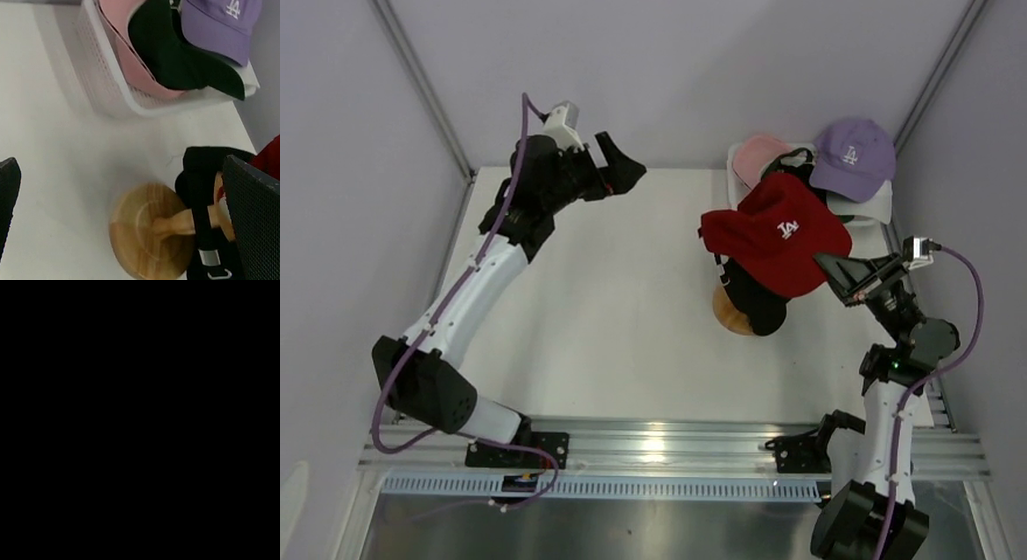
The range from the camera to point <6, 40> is 20.6in.
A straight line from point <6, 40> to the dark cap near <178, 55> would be 10.9in long.
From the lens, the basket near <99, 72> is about 21.7in away.
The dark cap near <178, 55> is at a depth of 22.2in.
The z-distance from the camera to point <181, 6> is 26.1in.
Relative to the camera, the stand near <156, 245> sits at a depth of 20.5in.
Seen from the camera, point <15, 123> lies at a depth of 19.1in.
